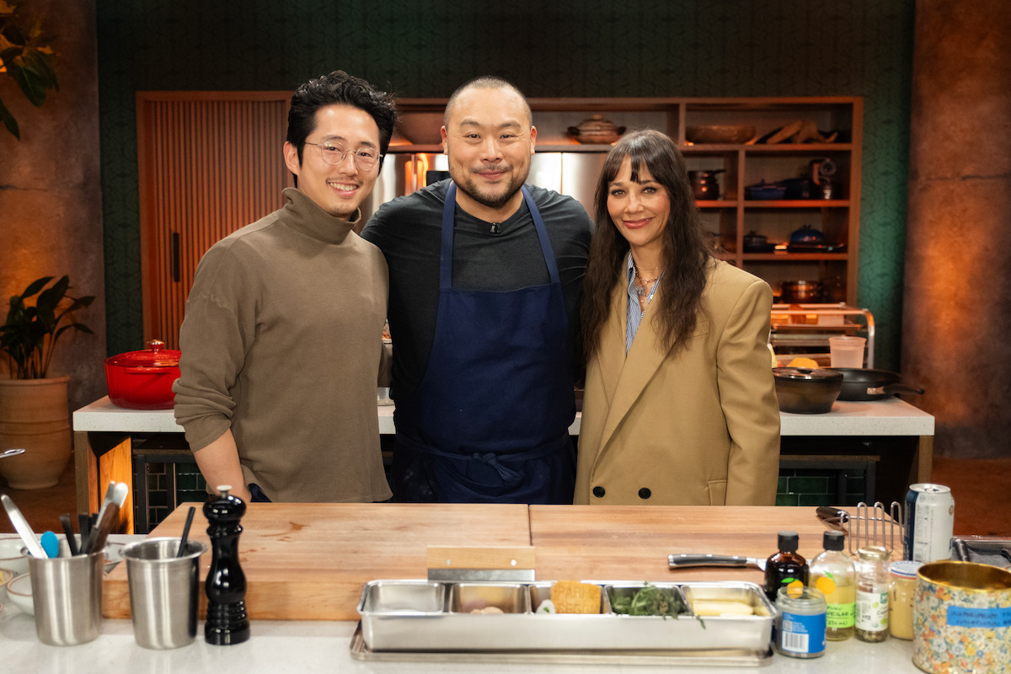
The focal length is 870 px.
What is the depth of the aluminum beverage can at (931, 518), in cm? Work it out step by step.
Opposite edges: (930, 483), (926, 563)
True span ~ 13.4 cm
Span in pixels = sqrt((930 - 926)**2 + (563 - 483)**2) = 80 px
Depth = focal length * true span / span in pixels = 870 * 13.4 / 80 = 145.7 cm
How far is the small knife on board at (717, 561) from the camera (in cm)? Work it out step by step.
Opposite edges: (668, 560), (765, 563)
True span ~ 17.1 cm
Span in pixels = sqrt((765 - 668)**2 + (563 - 560)**2) = 97 px
Depth = focal length * true span / span in pixels = 870 * 17.1 / 97 = 153.4 cm
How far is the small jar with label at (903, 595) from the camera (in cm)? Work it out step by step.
Opposite edges: (906, 560), (896, 637)
True span ~ 12.0 cm
Span in pixels = sqrt((906 - 896)**2 + (637 - 560)**2) = 78 px
Depth = focal length * true span / span in pixels = 870 * 12.0 / 78 = 133.8 cm
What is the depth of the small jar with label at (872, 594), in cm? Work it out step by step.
Opposite edges: (872, 545), (871, 642)
True span ~ 14.9 cm
Span in pixels = sqrt((872 - 871)**2 + (642 - 545)**2) = 97 px
Depth = focal length * true span / span in pixels = 870 * 14.9 / 97 = 133.6 cm
